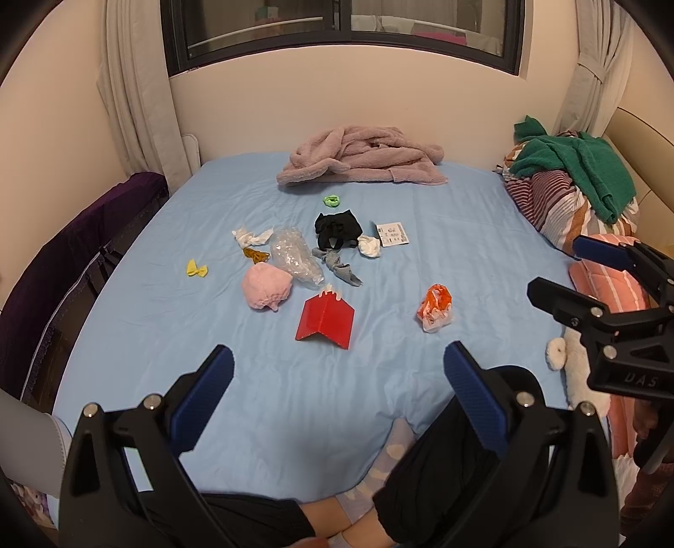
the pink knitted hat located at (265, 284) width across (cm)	9.6
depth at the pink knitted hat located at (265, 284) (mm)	488
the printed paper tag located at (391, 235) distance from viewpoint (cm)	66.5
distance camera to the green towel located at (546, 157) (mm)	609
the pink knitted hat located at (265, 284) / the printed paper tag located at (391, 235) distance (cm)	35.4
